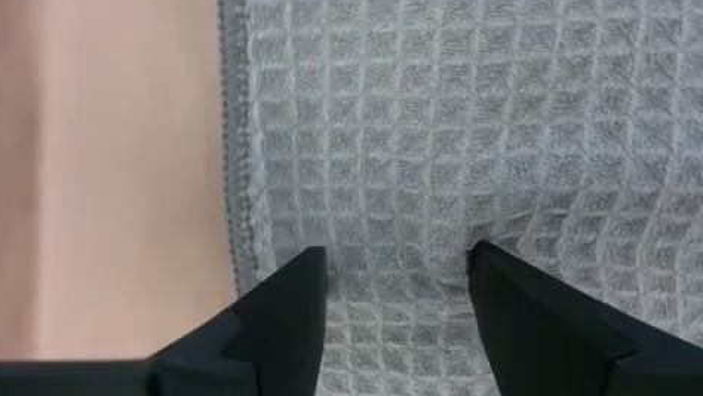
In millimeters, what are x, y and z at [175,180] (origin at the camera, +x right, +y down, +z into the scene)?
(-40, -4, 110)

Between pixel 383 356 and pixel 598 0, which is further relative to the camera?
pixel 383 356

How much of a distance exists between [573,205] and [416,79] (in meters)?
0.042

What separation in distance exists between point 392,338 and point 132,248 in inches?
2.58

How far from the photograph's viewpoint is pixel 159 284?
0.117m

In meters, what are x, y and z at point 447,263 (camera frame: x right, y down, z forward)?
(0.021, 0.014, 0.106)

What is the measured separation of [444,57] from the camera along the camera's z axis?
0.313ft

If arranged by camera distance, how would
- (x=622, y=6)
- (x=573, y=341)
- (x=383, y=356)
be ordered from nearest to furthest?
(x=573, y=341), (x=622, y=6), (x=383, y=356)

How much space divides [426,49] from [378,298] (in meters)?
0.055

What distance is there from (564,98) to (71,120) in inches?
4.26

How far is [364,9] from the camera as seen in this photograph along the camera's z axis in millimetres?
95

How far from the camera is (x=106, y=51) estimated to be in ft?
0.343

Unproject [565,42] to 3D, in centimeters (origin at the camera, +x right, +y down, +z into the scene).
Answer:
(4.2, -3.0, 9.2)

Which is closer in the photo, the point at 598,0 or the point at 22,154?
the point at 598,0

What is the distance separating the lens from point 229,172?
0.347 feet

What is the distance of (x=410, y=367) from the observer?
11.3 centimetres

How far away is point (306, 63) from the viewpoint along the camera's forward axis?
98mm

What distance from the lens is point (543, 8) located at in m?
0.091

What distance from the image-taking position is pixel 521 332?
0.266 ft

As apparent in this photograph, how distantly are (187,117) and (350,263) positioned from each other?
0.048m

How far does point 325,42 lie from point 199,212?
4.8 centimetres

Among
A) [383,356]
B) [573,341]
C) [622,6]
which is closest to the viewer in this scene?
[573,341]

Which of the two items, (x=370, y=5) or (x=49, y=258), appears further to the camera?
(x=49, y=258)
